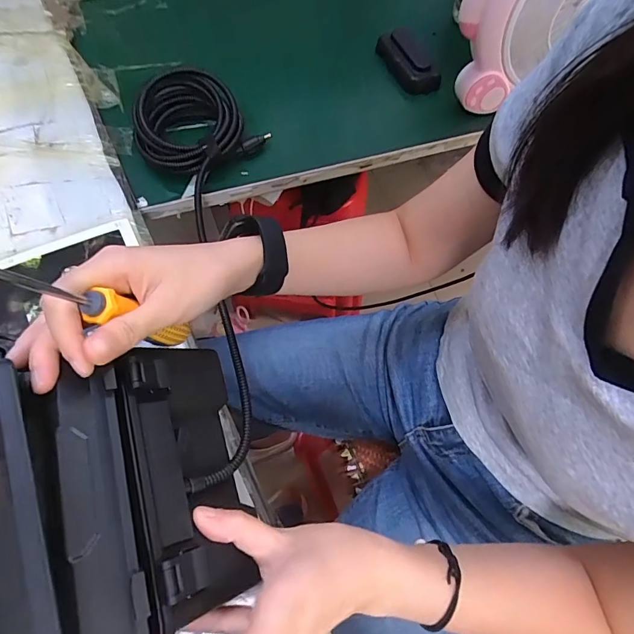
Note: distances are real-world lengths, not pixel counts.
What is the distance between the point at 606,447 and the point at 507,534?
0.24 metres

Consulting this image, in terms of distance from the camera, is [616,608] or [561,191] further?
[616,608]

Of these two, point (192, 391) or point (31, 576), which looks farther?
point (192, 391)

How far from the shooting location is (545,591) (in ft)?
0.96

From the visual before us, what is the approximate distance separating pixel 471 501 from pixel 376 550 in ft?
0.70

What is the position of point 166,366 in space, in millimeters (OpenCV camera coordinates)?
(-100, 33, 275)

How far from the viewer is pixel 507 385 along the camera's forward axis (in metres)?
0.30

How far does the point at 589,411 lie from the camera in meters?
0.24

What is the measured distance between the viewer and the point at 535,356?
10.79 inches

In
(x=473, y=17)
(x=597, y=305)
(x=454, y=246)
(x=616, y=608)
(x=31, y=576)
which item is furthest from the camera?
(x=473, y=17)

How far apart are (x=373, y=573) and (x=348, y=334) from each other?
33.9cm

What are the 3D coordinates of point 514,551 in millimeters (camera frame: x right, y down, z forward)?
(156, 185, 327)

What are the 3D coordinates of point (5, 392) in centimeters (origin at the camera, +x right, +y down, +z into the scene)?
(-15.0, 3.6, 20.0)

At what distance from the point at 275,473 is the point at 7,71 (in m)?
0.87

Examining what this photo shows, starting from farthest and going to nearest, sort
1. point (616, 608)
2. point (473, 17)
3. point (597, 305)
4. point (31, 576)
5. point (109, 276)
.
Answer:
1. point (473, 17)
2. point (616, 608)
3. point (109, 276)
4. point (597, 305)
5. point (31, 576)

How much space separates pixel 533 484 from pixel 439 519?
0.12 meters

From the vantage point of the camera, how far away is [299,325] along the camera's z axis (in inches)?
23.47

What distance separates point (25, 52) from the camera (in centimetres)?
51.1

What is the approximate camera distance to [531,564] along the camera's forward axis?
0.31m

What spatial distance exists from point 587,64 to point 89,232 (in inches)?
16.88

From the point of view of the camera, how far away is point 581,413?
0.807 ft

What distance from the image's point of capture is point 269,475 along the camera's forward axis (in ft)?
3.24

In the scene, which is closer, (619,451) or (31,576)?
(31,576)
